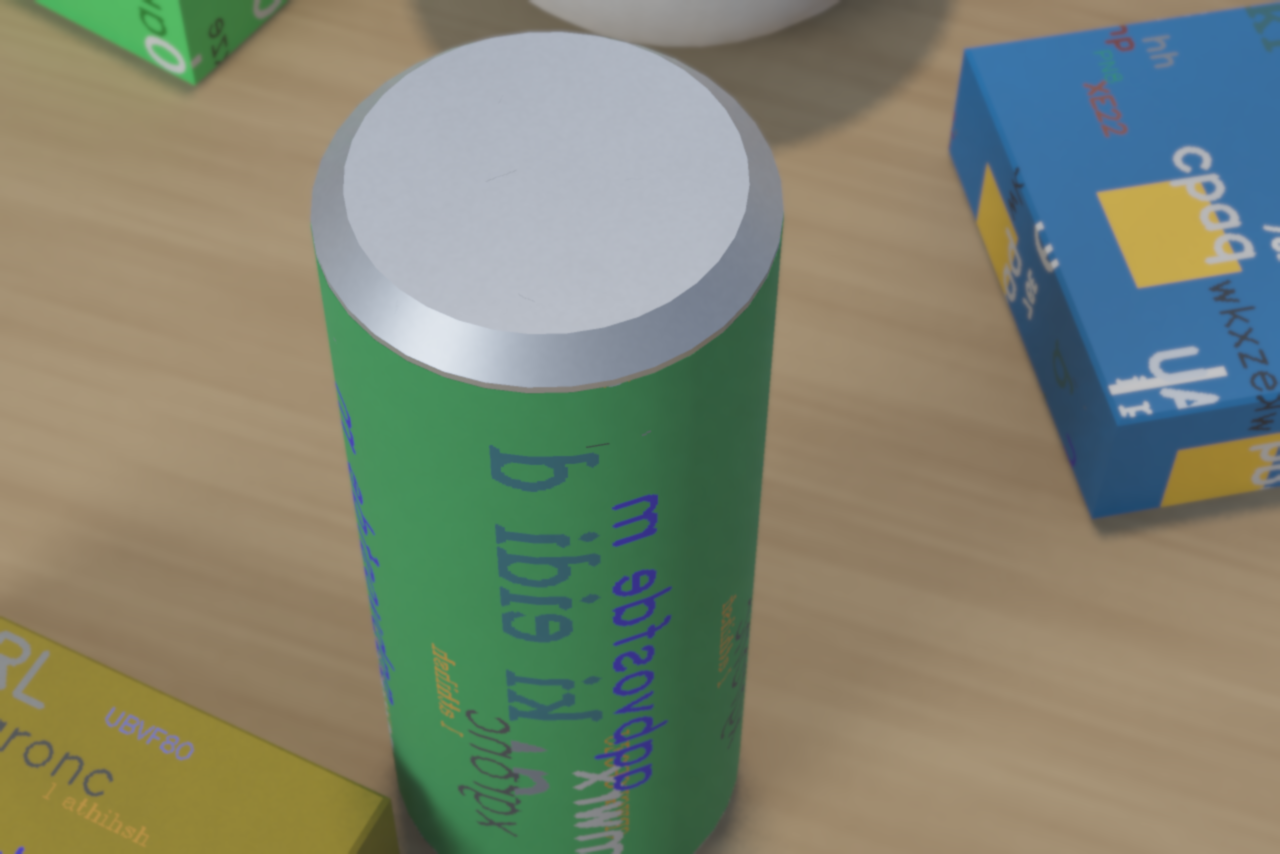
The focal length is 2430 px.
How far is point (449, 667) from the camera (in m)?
0.310
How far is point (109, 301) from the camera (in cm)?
43.1
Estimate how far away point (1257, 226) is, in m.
0.406
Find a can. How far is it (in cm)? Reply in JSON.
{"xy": [555, 432], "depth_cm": 26.3}
